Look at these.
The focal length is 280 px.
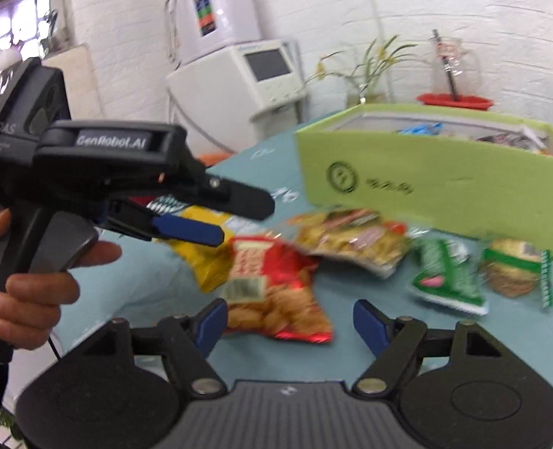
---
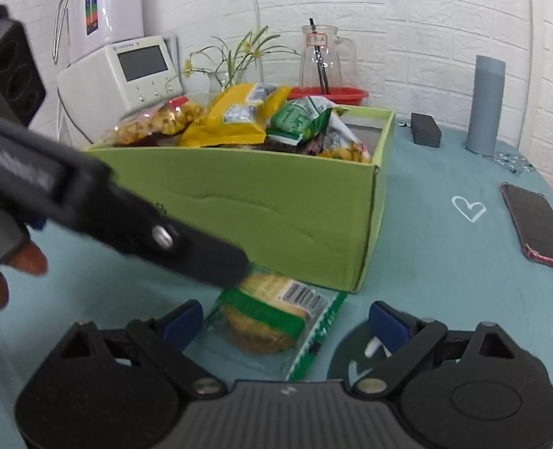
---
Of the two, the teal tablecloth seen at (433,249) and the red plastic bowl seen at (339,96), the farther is the red plastic bowl.
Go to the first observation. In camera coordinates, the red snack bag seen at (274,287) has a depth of 18.6 centimeters.
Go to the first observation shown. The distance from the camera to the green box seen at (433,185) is 21.7 centimeters.
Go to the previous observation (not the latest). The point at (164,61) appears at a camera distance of 96.7 centimeters.
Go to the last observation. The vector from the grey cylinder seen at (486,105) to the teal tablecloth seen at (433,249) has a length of 36.1 centimeters.
